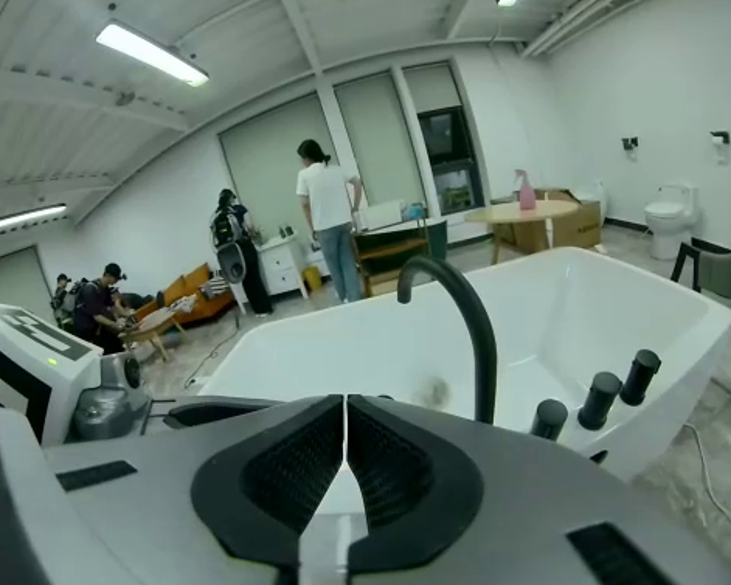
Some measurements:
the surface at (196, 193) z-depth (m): 2.65
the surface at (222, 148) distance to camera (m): 2.49
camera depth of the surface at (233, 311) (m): 2.95
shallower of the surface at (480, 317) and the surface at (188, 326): surface at (480, 317)
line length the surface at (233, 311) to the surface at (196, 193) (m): 1.76
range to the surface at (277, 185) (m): 2.74
